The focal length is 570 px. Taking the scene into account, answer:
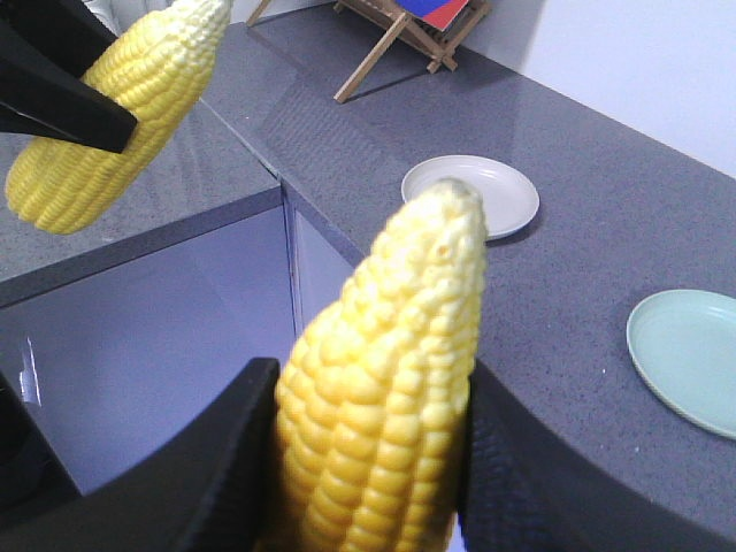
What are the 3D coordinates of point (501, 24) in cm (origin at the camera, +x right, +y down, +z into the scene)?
(28.1, -49.2, 121.0)

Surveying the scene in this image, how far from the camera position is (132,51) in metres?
0.26

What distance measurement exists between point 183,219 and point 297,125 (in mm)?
301

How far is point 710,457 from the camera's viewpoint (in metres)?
0.56

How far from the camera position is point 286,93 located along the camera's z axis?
43.58 inches

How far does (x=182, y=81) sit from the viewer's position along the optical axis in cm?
26.0

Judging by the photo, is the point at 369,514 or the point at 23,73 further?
the point at 23,73

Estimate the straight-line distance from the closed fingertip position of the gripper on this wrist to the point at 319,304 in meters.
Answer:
0.89

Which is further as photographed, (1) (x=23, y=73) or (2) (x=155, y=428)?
(2) (x=155, y=428)

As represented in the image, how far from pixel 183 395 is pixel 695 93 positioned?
3.390 feet

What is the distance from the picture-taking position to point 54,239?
76.5 cm

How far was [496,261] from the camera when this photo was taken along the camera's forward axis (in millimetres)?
763

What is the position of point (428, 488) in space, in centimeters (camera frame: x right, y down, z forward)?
(1.0, 4.0, 9.9)

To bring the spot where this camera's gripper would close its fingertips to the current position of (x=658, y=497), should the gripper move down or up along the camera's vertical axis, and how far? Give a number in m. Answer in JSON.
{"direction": "down", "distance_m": 0.194}

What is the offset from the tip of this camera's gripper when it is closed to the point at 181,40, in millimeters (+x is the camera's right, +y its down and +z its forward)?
(-82, -125, 130)

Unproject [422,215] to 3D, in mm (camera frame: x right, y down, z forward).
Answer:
(10, -7, 101)

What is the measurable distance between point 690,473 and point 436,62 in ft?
2.94

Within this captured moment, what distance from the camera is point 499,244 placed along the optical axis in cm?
79.6

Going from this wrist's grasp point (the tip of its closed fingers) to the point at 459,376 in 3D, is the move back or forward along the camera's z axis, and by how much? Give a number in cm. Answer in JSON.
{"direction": "back", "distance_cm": 2.0}

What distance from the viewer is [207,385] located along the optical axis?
1.10 meters

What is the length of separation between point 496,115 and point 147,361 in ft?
2.50

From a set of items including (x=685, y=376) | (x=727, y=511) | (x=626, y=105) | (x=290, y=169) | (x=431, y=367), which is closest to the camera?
(x=431, y=367)

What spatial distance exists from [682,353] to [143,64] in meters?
0.64

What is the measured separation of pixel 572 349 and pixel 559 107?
0.61 metres

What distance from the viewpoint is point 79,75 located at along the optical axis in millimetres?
275

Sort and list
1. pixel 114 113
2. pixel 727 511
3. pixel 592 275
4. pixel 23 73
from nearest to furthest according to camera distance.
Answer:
1. pixel 23 73
2. pixel 114 113
3. pixel 727 511
4. pixel 592 275

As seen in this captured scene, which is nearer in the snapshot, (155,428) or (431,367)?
(431,367)
